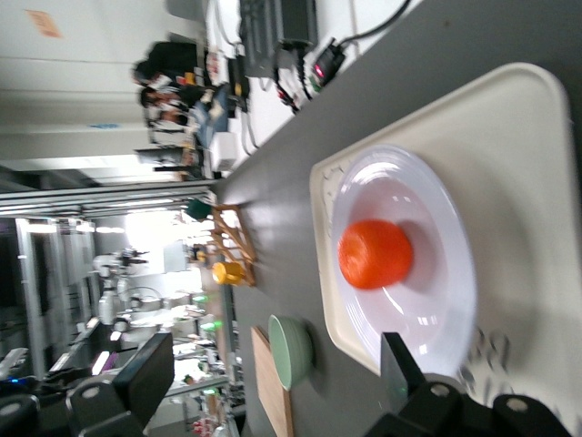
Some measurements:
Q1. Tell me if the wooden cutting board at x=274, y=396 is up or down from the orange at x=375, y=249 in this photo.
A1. down

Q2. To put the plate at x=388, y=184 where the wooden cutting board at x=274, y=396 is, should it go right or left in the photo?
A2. left

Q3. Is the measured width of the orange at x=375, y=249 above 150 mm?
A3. no

